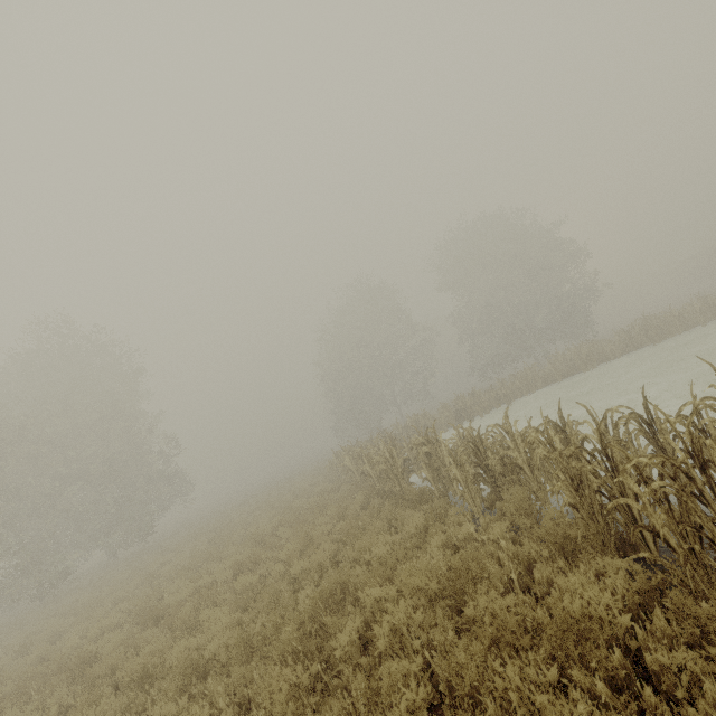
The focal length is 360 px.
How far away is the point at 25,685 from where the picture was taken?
8016 millimetres

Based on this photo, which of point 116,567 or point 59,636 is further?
point 116,567

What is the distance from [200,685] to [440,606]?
12.1ft

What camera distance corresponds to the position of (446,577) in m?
4.90

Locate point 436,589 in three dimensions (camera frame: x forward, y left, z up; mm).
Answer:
(4637, -1022, -2992)

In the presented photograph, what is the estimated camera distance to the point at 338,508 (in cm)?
1102

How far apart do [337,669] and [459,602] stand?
1.71m

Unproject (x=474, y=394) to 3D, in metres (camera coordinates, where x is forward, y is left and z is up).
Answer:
(24.88, -8.12, -2.53)

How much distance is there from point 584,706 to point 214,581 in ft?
35.1

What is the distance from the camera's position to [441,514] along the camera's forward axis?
8.14m

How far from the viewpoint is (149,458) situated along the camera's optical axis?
2678 centimetres

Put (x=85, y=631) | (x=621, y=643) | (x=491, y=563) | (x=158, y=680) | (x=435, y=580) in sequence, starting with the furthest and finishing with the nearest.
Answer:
1. (x=85, y=631)
2. (x=158, y=680)
3. (x=491, y=563)
4. (x=435, y=580)
5. (x=621, y=643)

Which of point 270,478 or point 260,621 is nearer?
point 260,621

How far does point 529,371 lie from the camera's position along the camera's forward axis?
966 inches

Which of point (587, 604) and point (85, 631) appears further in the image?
point (85, 631)

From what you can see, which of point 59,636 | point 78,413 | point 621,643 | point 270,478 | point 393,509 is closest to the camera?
point 621,643

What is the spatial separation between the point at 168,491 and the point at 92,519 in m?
9.95

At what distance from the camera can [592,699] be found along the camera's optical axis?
280 centimetres

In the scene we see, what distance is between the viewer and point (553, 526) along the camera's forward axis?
4.82 metres
